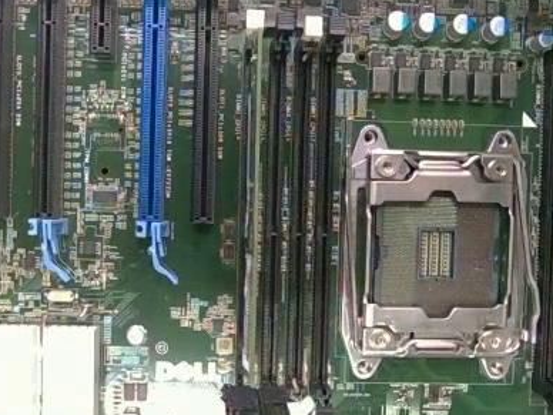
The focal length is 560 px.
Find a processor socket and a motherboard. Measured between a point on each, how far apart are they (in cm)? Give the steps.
Processor socket: at (439, 281), depth ≈ 22.9 cm
Motherboard: at (307, 139), depth ≈ 22.7 cm
Offset across the image ≈ 8.0 cm
Depth offset = 22.9 - 22.7 = 0.2 cm
Straight-line distance = √(offset across the image² + depth offset²) = √(8.0² + 0.2²) = 8.0 cm
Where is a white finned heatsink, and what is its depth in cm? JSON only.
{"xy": [37, 372], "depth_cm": 21.8}
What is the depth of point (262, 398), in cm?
14.1
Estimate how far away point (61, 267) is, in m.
0.226
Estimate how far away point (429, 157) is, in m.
0.227
